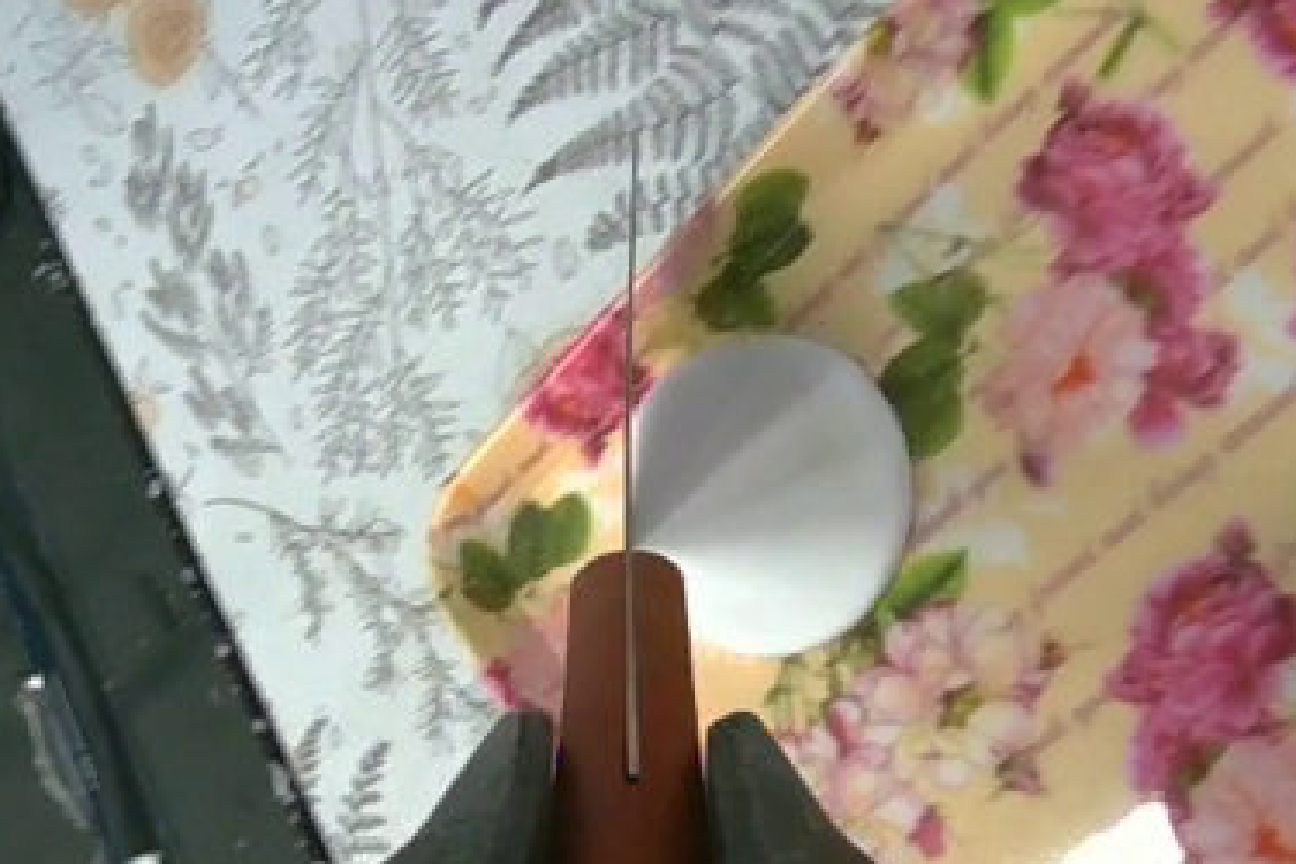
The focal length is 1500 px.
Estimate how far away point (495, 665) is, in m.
0.324
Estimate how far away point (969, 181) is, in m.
0.286
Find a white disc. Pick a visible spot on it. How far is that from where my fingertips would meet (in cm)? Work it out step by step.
Where the fingertips would meet: pixel (631, 744), depth ≈ 14.9 cm
White disc: pixel (772, 457), depth ≈ 28.5 cm
Forward = object depth - fingertip depth = 28.5 - 14.9 = 13.6 cm
Right of the fingertips ≈ 2.6 cm
Down from the fingertips ≈ -3.8 cm
Total distance = √(forward² + right² + down²) = √(13.6² + 2.6² + (-3.8)²) = 14.4 cm
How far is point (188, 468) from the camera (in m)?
0.390
